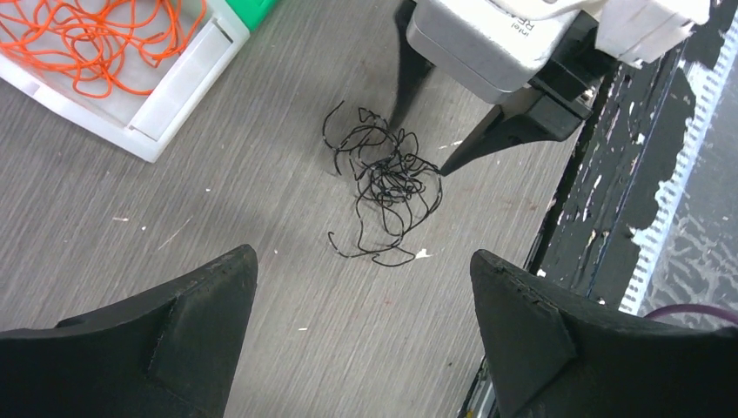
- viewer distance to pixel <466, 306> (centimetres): 35.0
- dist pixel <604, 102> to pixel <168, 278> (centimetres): 44.0
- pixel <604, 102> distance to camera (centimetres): 38.1
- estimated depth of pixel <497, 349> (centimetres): 11.8
